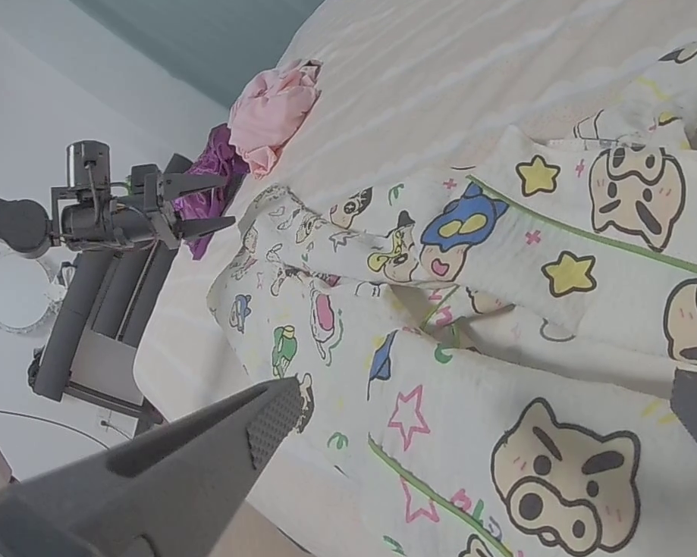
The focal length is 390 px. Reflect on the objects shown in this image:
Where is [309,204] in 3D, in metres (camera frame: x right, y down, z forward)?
(-0.046, -0.082, 0.454)

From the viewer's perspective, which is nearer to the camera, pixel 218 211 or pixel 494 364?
pixel 494 364

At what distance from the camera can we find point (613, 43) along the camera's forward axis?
0.552 feet

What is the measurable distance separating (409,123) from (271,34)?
2.019m

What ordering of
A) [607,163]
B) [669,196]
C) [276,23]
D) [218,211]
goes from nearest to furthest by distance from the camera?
[669,196], [607,163], [218,211], [276,23]

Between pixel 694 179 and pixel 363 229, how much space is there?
9.45 inches

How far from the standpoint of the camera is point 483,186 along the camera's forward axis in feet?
0.601

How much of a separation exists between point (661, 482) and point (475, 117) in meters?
0.252

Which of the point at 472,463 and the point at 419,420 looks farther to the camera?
the point at 419,420

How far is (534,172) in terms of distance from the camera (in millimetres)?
169

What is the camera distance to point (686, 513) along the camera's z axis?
0.068 metres

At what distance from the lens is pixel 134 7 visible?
6.418ft

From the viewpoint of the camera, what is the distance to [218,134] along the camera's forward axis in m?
0.823

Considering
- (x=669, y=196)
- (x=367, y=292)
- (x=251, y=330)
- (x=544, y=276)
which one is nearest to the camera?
(x=669, y=196)

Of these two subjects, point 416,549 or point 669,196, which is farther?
point 416,549

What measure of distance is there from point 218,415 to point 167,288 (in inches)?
42.43

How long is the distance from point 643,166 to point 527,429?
0.098m

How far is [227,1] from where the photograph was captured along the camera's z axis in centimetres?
177.6

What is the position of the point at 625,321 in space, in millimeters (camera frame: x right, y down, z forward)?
(97, 20, 119)

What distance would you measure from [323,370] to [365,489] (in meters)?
0.105

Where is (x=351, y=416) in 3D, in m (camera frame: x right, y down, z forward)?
(-0.001, 0.081, 0.236)

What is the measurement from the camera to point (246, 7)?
1.791 meters

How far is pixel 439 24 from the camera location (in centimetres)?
37.8
